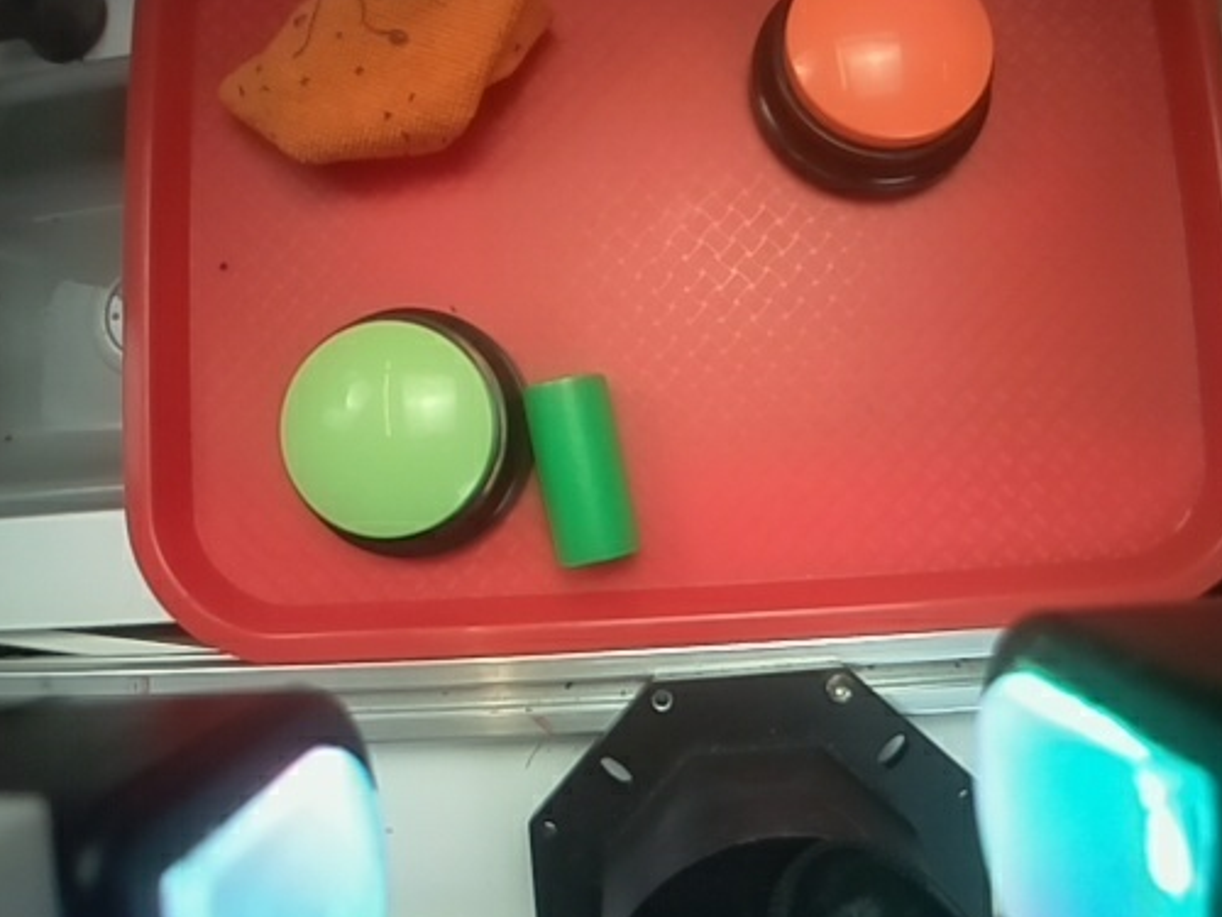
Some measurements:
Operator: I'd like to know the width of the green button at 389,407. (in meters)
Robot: Maybe 0.07 meters.
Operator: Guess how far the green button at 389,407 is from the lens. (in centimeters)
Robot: It's 25 centimeters away.
